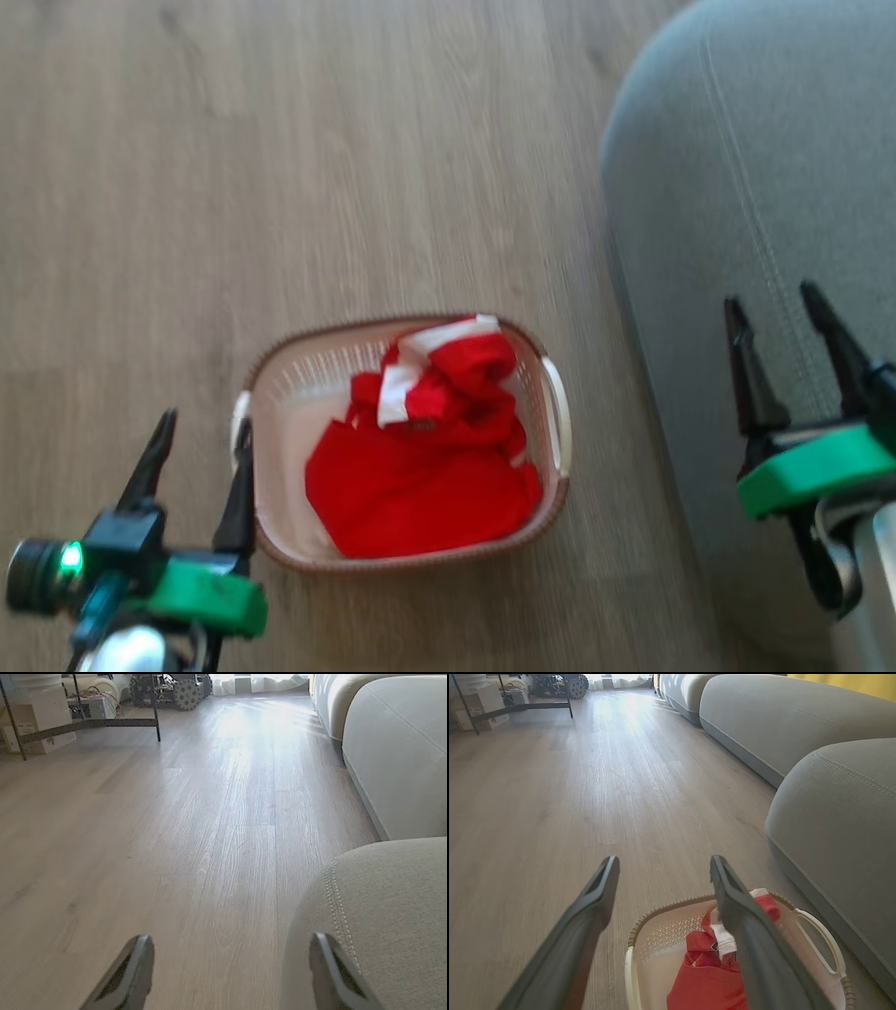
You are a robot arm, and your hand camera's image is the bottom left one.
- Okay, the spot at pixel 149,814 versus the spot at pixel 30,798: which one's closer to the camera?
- I'd say the spot at pixel 149,814.
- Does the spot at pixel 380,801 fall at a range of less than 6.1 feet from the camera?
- Yes.
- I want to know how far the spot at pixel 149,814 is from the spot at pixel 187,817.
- About 0.5 feet.
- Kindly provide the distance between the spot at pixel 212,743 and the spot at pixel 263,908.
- About 4.9 feet, straight-line.
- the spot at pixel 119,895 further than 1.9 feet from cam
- Yes.
